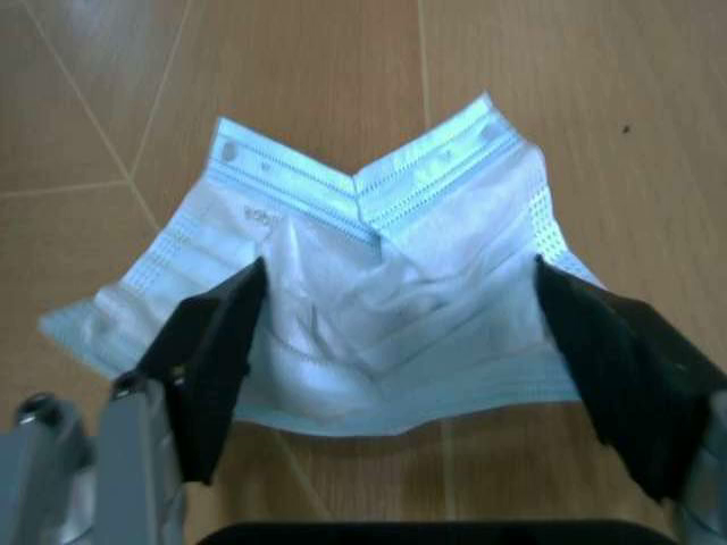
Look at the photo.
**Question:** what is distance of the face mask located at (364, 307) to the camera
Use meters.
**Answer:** 0.127 m

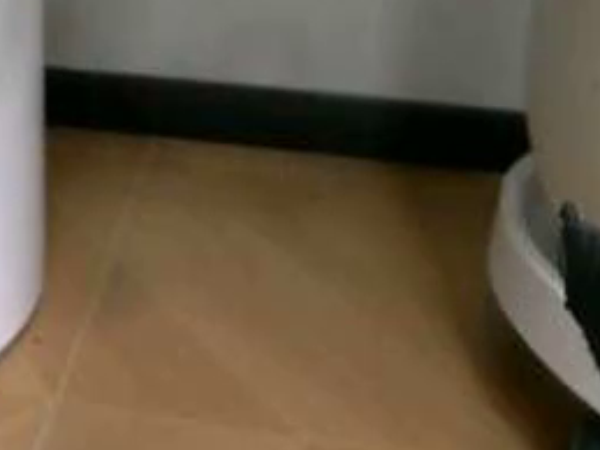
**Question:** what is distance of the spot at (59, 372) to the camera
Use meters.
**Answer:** 0.610 m

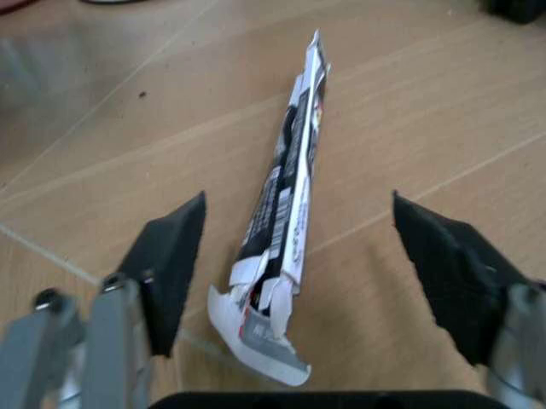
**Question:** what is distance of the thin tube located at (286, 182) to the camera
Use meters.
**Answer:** 0.177 m

